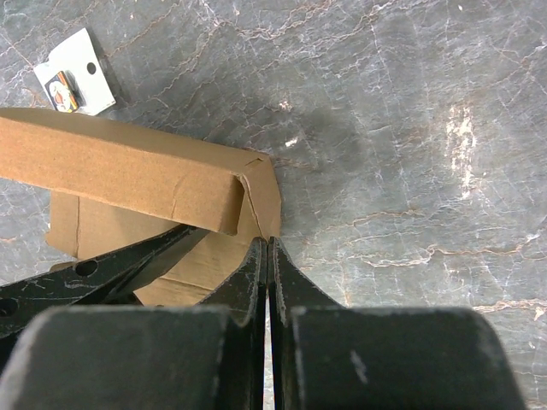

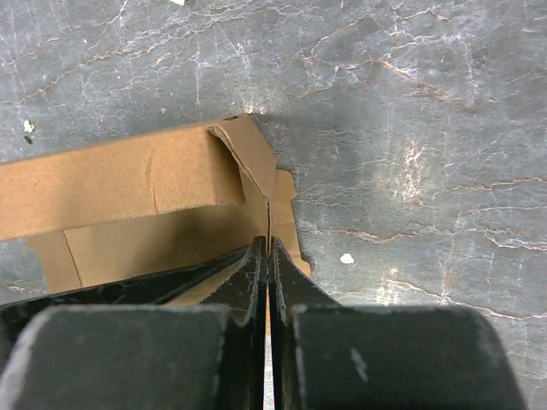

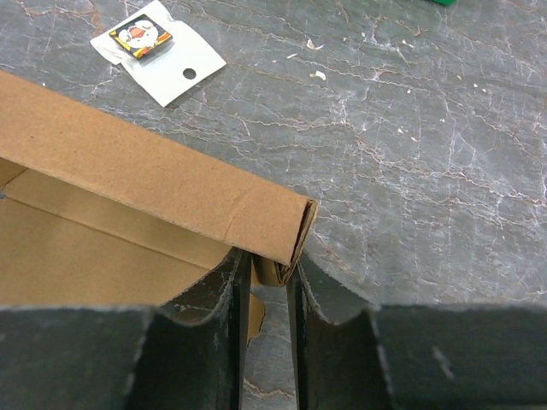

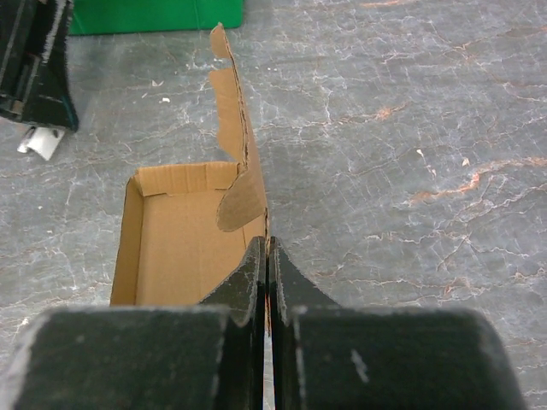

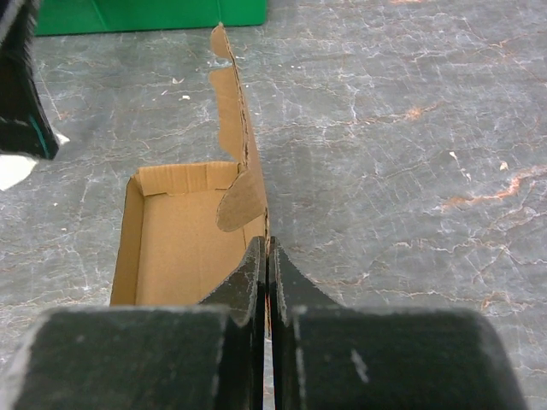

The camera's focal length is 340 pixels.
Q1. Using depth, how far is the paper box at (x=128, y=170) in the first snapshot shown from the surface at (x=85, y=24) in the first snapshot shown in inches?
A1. Around 6.1 inches

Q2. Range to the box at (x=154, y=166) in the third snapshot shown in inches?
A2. Around 3.9 inches

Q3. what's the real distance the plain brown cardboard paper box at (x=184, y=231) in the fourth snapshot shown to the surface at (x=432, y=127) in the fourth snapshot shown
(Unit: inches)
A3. Around 10.8 inches

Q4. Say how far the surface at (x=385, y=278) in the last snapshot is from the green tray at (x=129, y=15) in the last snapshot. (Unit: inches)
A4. Around 14.3 inches

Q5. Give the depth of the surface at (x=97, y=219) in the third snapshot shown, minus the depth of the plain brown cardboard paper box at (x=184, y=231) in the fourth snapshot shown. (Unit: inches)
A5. -3.5 inches

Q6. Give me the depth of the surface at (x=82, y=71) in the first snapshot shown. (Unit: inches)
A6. Around 9.1 inches

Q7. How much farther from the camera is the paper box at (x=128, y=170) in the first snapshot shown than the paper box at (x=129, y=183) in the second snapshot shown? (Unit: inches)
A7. 1.1 inches

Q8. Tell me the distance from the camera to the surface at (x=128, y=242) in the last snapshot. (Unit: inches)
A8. Around 9.3 inches

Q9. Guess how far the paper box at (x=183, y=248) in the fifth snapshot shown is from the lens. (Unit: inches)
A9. Around 9.7 inches

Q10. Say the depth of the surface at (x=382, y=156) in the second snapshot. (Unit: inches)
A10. Around 6.7 inches

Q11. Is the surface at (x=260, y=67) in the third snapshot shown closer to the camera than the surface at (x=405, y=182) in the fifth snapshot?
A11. Yes

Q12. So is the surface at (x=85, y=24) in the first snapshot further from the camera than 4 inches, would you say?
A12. Yes

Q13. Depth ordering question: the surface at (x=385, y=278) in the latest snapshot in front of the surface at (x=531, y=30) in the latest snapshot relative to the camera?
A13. Yes

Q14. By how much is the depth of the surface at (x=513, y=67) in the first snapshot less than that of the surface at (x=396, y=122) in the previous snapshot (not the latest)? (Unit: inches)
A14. 8.0 inches

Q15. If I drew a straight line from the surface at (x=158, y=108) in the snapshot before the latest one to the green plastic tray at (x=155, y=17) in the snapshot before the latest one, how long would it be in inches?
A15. Around 4.2 inches

